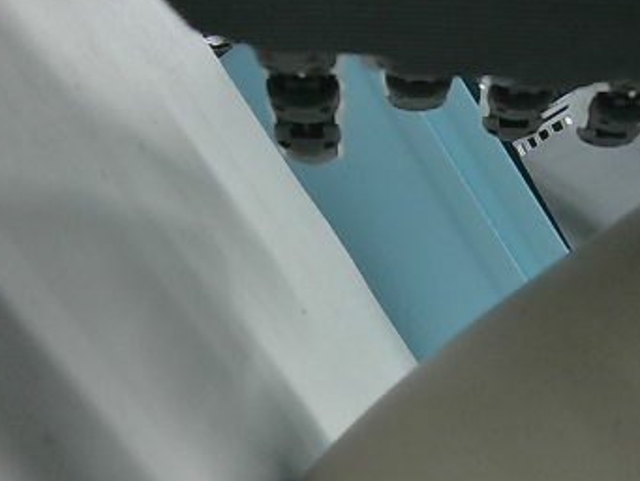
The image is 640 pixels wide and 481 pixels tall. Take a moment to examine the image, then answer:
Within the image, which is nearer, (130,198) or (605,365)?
(605,365)

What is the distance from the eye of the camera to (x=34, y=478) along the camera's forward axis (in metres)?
0.104

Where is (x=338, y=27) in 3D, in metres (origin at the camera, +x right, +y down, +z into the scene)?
(0.002, -0.022, 0.090)

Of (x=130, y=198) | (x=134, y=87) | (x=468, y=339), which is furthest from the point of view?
(x=134, y=87)

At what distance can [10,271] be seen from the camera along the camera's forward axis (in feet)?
0.424

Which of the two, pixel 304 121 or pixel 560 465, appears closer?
pixel 560 465

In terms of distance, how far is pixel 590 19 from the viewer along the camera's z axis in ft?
0.274

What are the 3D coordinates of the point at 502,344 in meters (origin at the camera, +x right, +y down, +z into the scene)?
(0.032, 0.018, 0.150)

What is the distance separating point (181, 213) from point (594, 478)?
130 mm

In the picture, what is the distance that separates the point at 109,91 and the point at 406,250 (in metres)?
0.360

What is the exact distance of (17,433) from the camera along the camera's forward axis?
0.351ft

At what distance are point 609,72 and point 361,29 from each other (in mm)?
27

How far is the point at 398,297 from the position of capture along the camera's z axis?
0.574m

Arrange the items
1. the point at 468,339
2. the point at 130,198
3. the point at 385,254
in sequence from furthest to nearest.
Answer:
the point at 385,254
the point at 130,198
the point at 468,339

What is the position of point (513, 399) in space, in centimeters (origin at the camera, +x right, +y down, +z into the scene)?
(3.3, 2.7, 14.3)

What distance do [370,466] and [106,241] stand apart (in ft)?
0.213

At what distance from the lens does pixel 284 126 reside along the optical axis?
0.163 m

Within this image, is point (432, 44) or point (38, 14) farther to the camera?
point (38, 14)

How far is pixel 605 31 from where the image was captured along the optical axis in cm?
8.5

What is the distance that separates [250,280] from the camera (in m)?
0.252

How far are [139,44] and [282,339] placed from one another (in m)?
0.121

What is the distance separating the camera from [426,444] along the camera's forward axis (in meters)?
0.152

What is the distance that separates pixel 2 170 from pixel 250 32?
0.231ft
